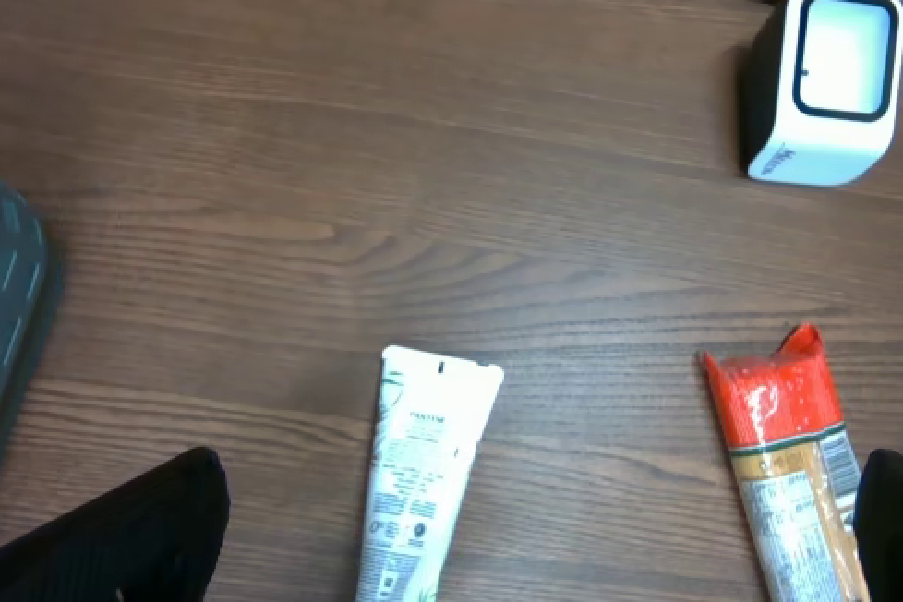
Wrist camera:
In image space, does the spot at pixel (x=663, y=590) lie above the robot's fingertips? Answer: No.
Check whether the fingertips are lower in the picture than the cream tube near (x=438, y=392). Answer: Yes.
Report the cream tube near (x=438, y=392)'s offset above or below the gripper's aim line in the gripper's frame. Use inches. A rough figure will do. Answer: The gripper should go 6 in down.
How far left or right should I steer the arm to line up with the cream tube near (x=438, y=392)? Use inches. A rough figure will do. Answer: Around 2 in left.
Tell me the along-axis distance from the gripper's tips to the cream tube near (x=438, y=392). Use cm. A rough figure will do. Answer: Around 23 cm forward.
